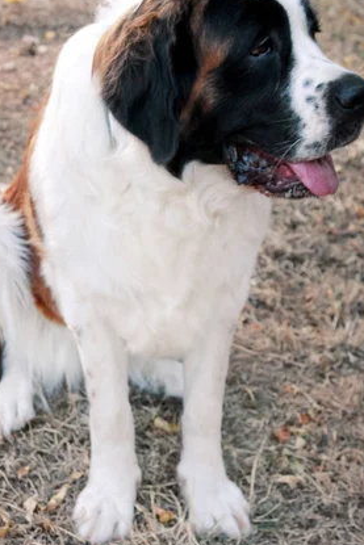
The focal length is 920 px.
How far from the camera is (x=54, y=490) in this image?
123 inches

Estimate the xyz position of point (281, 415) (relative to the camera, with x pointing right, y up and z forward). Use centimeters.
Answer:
(37, -53, 344)

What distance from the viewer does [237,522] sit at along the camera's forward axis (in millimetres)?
3015

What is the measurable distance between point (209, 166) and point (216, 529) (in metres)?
1.24

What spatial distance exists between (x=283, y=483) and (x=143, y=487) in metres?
0.48

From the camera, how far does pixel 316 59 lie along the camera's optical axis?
2.42m

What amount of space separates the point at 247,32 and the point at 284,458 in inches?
63.2

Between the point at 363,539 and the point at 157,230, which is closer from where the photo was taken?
the point at 157,230

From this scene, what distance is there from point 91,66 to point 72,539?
4.91 ft

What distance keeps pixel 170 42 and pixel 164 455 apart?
1568mm

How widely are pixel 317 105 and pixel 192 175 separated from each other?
0.38 m

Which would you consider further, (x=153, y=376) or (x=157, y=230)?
(x=153, y=376)

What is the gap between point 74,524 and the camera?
9.83 feet

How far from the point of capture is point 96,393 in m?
2.88

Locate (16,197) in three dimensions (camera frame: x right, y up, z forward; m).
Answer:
(-0.57, 0.26, 3.11)

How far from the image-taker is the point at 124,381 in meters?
2.89

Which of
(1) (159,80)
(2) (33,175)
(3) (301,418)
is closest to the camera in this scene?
(1) (159,80)

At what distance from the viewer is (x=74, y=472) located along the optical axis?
3171 mm

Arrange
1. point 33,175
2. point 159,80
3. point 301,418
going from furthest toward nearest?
point 301,418
point 33,175
point 159,80

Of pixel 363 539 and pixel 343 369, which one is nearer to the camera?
pixel 363 539

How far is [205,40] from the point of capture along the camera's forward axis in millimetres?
2305

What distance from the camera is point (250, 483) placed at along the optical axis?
3.19 m

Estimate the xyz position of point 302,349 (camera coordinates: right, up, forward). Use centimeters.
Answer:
(49, -31, 371)
